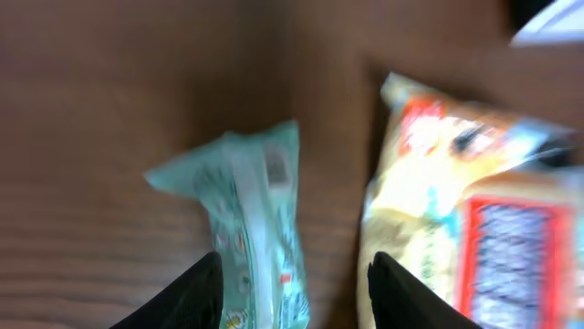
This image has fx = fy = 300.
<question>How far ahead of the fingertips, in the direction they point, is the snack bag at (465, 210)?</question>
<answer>About 2.4 inches</answer>
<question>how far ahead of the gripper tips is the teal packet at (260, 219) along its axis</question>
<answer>About 1.8 inches</answer>
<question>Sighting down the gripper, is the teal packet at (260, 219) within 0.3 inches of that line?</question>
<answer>Nope</answer>
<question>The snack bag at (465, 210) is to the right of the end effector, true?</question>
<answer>Yep</answer>
